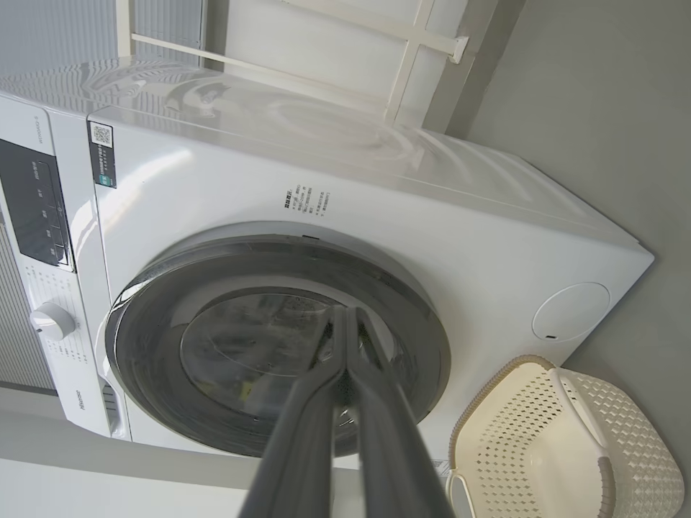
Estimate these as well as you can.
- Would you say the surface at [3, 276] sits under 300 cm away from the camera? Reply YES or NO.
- YES
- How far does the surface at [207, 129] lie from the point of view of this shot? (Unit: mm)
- 368 mm
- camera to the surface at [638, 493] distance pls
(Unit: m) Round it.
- 0.32 m
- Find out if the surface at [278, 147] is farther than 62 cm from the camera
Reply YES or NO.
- NO
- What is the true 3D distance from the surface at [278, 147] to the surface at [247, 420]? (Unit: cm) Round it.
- 45 cm
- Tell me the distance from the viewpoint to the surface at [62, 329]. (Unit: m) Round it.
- 0.46 m
